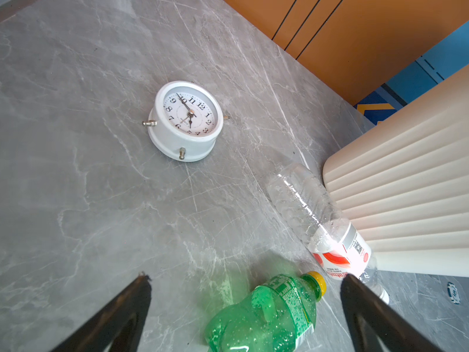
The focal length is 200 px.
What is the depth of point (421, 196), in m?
0.232
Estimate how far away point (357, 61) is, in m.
0.453
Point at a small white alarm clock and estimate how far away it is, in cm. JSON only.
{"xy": [183, 123], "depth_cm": 23.5}
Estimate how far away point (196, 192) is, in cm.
25.2
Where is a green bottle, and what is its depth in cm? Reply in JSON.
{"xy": [268, 323], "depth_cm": 18.1}
